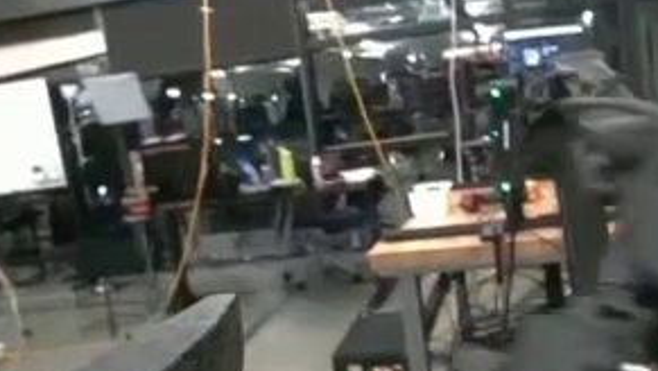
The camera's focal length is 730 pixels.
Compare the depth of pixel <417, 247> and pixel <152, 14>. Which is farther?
pixel <152, 14>
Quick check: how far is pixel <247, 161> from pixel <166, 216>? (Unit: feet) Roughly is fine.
approximately 2 feet
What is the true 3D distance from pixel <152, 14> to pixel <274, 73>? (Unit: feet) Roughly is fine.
approximately 3 feet
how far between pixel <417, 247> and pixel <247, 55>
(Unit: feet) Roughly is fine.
approximately 11 feet
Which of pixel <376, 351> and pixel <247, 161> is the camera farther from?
pixel <247, 161>
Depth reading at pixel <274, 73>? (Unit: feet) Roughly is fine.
approximately 16 feet
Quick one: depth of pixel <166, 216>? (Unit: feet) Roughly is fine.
approximately 16 feet
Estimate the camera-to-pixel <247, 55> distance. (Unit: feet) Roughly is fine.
approximately 17 feet
